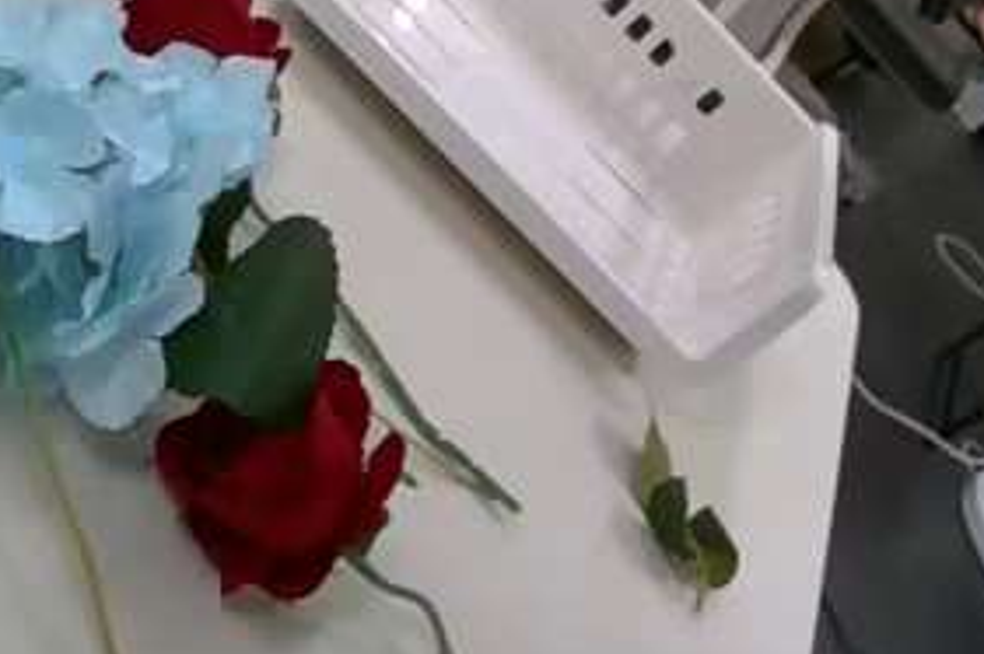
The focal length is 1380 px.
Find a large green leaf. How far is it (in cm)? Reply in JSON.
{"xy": [267, 327], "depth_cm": 49.6}
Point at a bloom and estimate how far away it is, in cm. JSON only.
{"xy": [278, 512], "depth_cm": 48.4}
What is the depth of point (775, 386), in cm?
94.4
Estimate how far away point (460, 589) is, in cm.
59.6
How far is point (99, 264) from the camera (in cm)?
48.3
